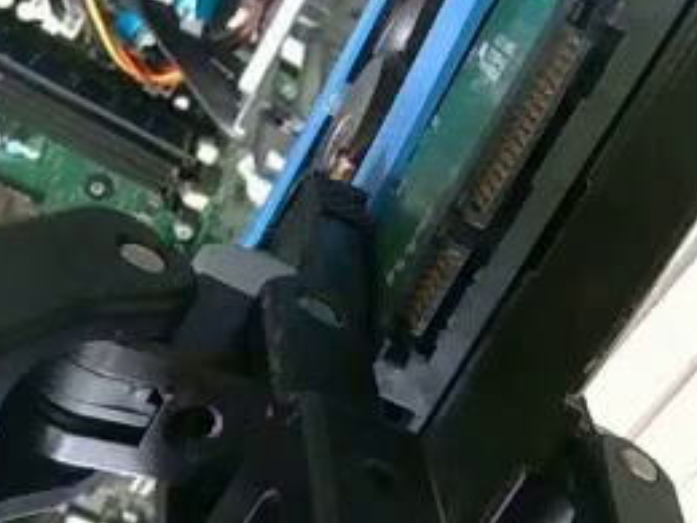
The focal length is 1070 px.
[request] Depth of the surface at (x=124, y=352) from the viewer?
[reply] 4.2in.
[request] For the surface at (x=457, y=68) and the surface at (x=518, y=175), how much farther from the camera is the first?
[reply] 1.2in.
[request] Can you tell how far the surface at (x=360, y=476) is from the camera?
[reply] 3.5in.
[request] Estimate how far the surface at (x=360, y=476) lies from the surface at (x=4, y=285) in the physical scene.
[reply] 1.4in.
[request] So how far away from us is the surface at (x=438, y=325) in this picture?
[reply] 4.9in.
